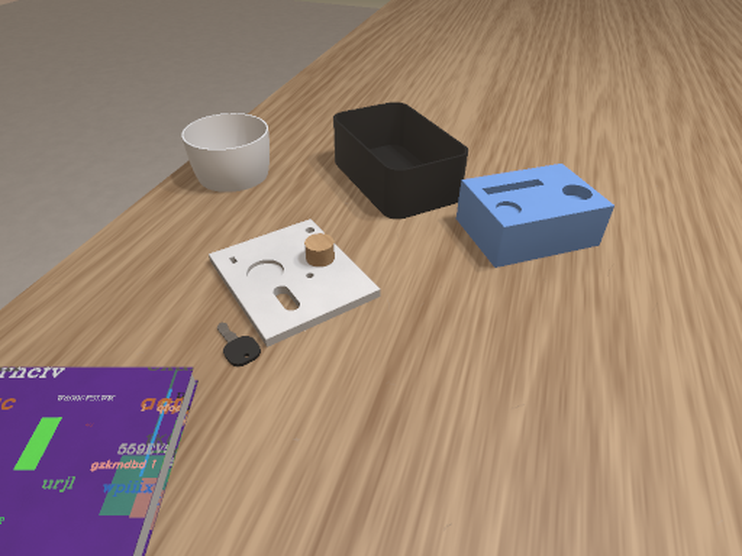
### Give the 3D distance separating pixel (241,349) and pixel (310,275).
Approx. 9.4 centimeters.

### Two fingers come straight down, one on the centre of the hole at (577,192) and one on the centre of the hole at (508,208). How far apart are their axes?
Approx. 7.6 centimeters.

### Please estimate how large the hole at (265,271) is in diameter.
Approx. 3.2 centimeters.

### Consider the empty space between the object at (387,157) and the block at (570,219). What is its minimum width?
Approx. 2.4 centimeters.

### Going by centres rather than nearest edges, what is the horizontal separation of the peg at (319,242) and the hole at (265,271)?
Approx. 5.0 centimeters.

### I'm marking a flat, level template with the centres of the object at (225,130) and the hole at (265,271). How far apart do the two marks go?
Approx. 19.4 centimeters.

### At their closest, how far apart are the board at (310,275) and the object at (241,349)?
Approx. 0.5 centimeters.

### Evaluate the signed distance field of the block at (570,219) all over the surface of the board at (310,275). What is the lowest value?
Approx. 11.2 centimeters.

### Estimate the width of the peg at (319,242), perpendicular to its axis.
Approx. 2.6 centimeters.

